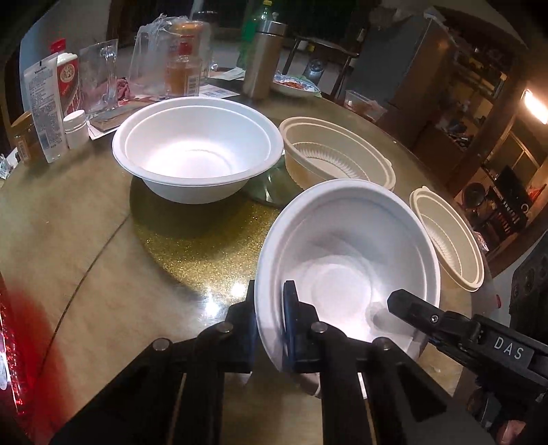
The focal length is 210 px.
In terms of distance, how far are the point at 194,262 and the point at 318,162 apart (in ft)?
0.658

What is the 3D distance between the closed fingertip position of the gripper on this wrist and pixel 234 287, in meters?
0.035

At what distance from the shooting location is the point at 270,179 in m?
0.223

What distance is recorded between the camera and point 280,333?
8.7 cm

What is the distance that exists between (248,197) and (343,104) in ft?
2.230

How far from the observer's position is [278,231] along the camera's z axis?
10.8 centimetres

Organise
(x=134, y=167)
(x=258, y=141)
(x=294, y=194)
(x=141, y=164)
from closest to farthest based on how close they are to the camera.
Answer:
1. (x=134, y=167)
2. (x=141, y=164)
3. (x=258, y=141)
4. (x=294, y=194)

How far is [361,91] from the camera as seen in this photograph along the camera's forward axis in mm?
1228

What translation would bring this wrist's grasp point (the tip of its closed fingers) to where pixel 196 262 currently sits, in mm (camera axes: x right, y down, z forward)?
(-57, -11, 24)

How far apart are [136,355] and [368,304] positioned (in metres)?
0.181

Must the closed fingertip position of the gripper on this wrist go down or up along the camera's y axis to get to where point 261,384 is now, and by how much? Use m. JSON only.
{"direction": "down", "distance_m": 0.080}

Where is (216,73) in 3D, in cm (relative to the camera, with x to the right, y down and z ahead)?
(-15.1, -43.5, 44.5)

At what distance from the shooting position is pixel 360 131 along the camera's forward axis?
0.484 meters

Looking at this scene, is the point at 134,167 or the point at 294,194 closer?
the point at 134,167

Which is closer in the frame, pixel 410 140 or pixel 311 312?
pixel 311 312

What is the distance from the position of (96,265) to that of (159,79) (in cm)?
34.3

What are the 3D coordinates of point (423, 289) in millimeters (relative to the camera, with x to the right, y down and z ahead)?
(111, 42, 121)

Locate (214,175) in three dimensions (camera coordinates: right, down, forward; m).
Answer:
(-0.056, -0.056, 0.198)

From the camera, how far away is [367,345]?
69 millimetres

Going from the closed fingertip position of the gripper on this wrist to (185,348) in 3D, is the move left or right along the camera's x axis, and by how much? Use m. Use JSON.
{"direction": "left", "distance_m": 0.034}

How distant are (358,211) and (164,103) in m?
0.212

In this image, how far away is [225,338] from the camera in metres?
0.073

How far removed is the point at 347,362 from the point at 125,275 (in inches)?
6.98

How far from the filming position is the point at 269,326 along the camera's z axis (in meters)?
0.086

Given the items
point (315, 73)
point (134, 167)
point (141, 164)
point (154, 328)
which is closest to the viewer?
point (134, 167)

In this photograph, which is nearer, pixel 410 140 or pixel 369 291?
pixel 369 291

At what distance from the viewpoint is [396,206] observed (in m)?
0.126
